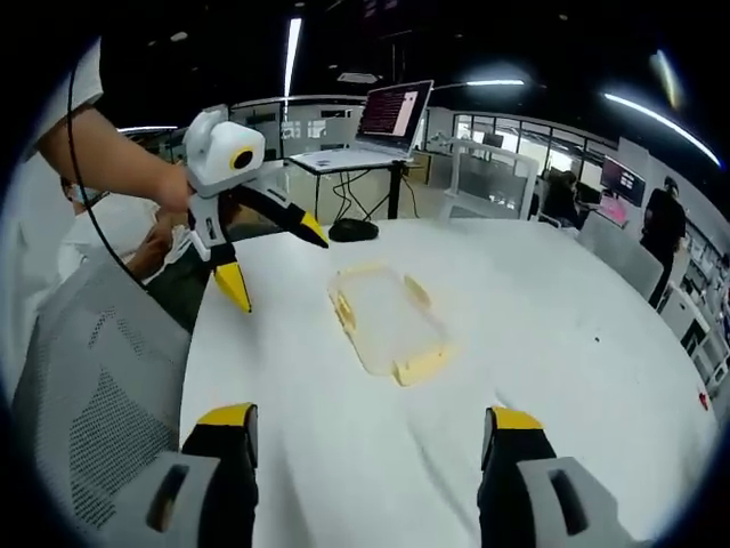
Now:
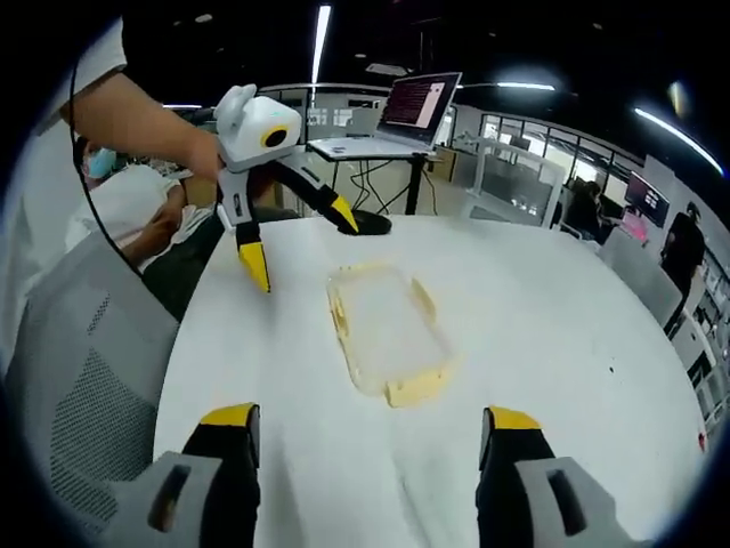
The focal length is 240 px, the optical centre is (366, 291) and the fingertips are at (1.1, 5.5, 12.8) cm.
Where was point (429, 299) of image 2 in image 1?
[423, 293]
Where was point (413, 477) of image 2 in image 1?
[430, 445]
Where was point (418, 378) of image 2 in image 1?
[421, 358]
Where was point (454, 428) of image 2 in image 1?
[460, 400]
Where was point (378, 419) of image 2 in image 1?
[389, 397]
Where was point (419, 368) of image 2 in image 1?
[421, 351]
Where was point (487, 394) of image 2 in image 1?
[485, 369]
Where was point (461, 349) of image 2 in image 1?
[456, 332]
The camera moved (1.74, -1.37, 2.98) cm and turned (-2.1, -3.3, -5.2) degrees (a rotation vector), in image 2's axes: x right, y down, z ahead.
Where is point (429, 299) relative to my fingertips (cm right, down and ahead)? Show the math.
Match in image 1: (423, 293)
Lens distortion: small
Without the rotation = (423, 293) rotated by (2.1, 3.3, 5.2) degrees = (438, 290)
Disparity in x = 438 - 429 = 9 px, too small to triangulate
Estimated depth ~ 26.5 cm
Right of the camera = (x - centre x) * depth / focal length = (429 - 366) * 26.5 / 240 = 7.0 cm
Down from the camera = (y - centre y) * depth / focal length = (299 - 291) * 26.5 / 240 = 0.9 cm
From the fingertips = (right, down, depth) - fingertips = (7.0, 0.9, 26.5) - (1.1, 5.5, 12.8) = (5.9, -4.6, 13.7) cm
Between the fingers? no
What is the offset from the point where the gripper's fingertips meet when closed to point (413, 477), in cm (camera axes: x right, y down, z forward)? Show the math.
Match in image 1: (430, 445)
Lens distortion: too large to triangulate
Estimated depth ~ 14.5 cm
Right of the camera ~ 3.7 cm
Down from the camera ~ 14.7 cm
From the fingertips = (right, down, depth) - fingertips = (3.7, 14.7, 14.5) - (1.1, 5.5, 12.8) = (2.6, 9.2, 1.7) cm
Between the fingers? no
